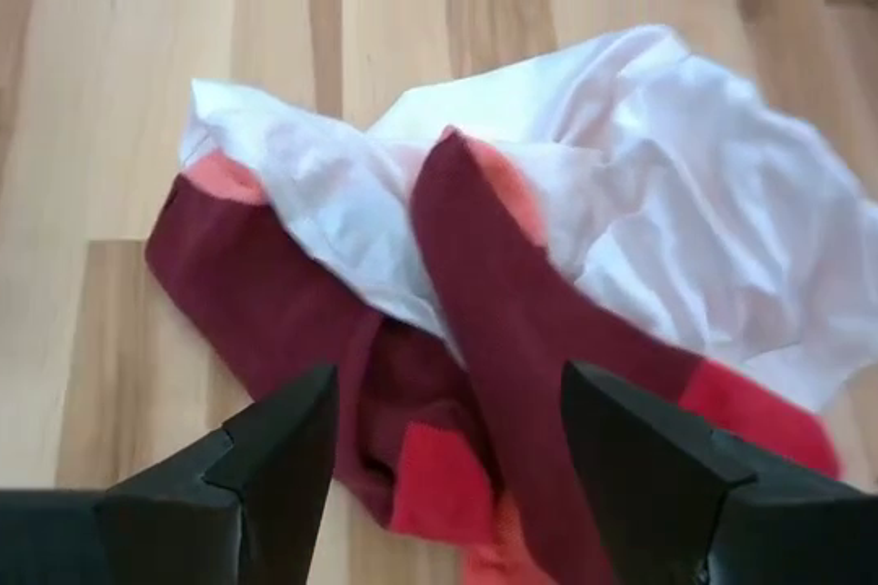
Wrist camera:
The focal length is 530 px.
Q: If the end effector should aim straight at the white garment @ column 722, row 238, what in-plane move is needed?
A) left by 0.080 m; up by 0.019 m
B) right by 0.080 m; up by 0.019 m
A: B)
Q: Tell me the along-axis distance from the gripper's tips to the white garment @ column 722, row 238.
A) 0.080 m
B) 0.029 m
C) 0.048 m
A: C)
